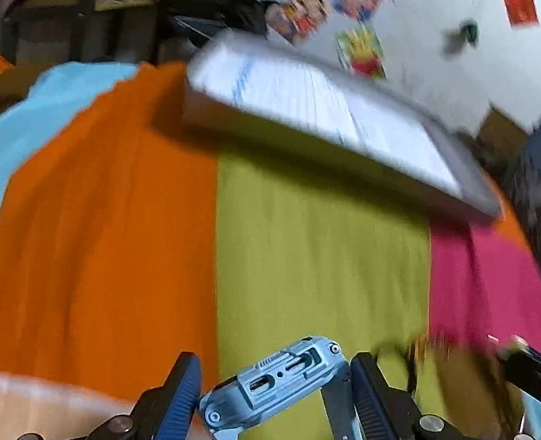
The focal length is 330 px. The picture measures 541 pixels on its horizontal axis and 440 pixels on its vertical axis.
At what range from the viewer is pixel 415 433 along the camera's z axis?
0.06m

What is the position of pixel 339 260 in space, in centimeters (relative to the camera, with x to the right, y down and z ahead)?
(5.6, 3.3, 26.7)

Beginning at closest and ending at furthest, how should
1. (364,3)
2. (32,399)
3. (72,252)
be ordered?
(32,399) → (72,252) → (364,3)

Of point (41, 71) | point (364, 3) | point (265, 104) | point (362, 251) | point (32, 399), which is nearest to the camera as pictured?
point (32, 399)

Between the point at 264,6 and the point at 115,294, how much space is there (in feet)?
5.93

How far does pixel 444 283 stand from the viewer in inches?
11.85

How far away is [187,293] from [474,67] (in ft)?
8.59

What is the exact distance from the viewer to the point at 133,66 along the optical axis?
0.58 meters

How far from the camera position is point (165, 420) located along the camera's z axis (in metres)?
0.07

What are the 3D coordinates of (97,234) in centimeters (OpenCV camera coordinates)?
(-11.5, 0.6, 20.2)

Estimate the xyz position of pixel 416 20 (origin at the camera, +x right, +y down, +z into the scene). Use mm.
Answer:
(938, -1370, 1777)

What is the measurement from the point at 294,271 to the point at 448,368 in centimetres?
18.1

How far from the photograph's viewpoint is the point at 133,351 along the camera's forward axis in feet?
0.54

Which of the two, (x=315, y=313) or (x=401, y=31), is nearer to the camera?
(x=315, y=313)

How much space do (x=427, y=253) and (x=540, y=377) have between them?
19.0 centimetres

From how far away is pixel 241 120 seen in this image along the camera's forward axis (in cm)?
24.9

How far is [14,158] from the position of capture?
0.25 meters

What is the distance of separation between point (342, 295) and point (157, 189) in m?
0.16

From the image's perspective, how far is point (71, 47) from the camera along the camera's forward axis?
797 millimetres

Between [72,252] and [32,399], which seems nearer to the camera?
[32,399]

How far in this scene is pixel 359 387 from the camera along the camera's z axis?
0.306 ft

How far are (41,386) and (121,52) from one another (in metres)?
2.27

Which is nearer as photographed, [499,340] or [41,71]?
[499,340]
